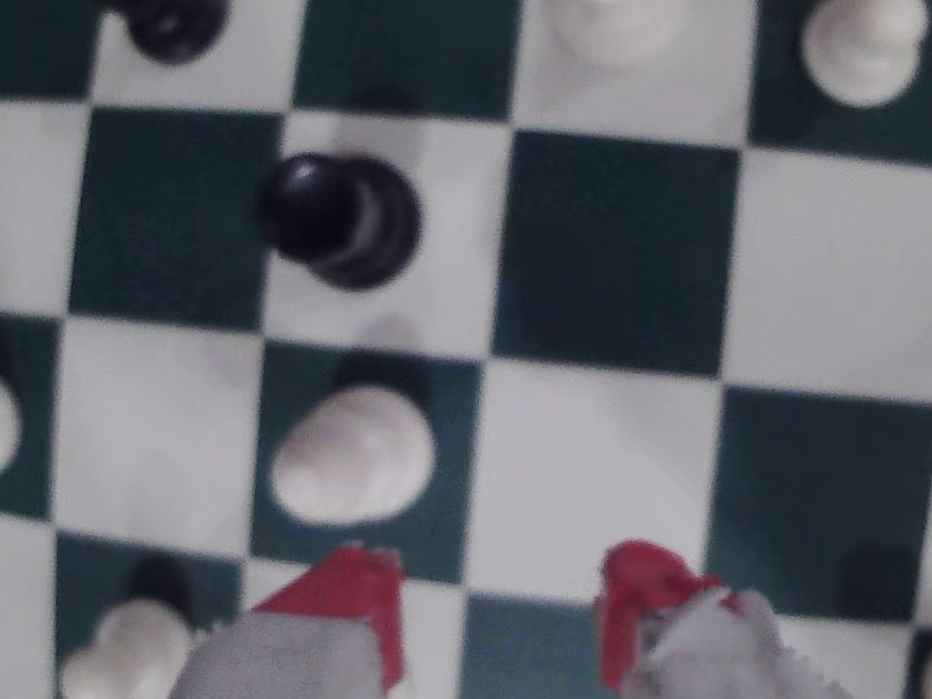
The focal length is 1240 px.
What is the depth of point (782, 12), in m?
0.192
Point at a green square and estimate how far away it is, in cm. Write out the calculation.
Pixel: (617, 234)
Edge pixels: (503, 242), (727, 263)
Size in the image = √((727 - 503)² + (263 - 242)²) = 225 px
Physical size ≈ 3.6 cm
Distance from the camera = focal length · physical size / size in the image = 1240 · 3.6 / 225 = 19.8 cm
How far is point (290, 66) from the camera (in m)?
0.203
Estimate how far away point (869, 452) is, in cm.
18.8
